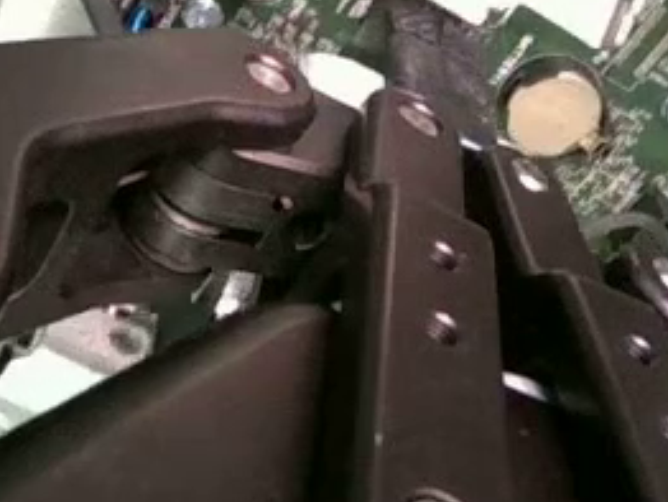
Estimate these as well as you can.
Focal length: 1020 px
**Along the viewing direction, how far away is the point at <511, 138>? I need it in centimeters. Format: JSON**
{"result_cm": 20.9}

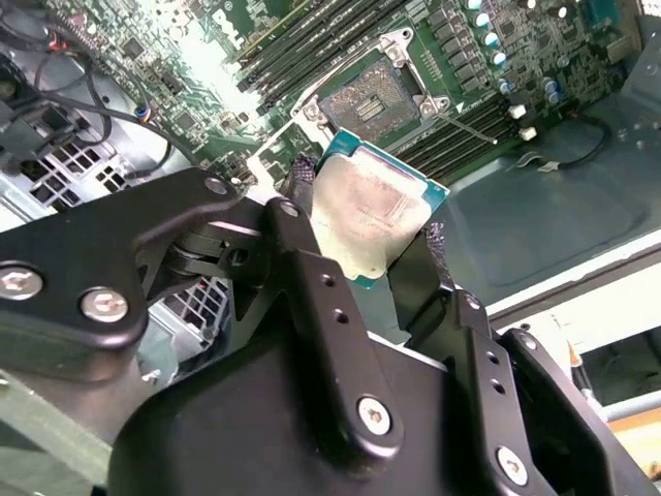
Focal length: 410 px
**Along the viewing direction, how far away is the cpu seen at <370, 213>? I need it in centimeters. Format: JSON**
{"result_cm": 14.4}

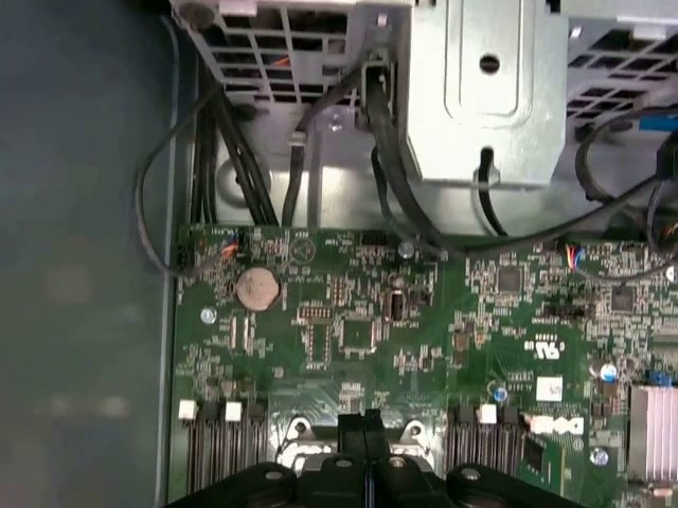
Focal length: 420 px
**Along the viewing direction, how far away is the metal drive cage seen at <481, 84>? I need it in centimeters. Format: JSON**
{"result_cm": 12.4}

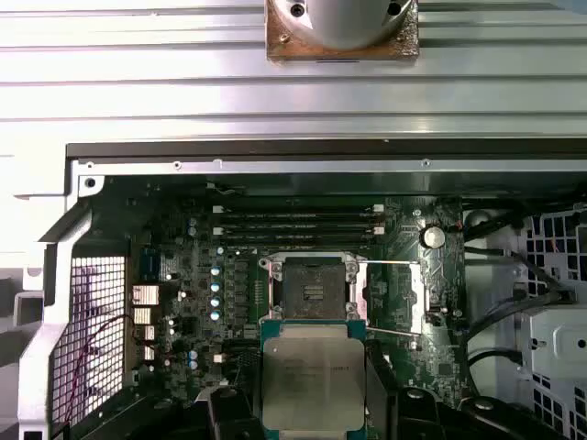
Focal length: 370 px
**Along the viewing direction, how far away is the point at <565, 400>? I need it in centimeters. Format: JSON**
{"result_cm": 29.7}

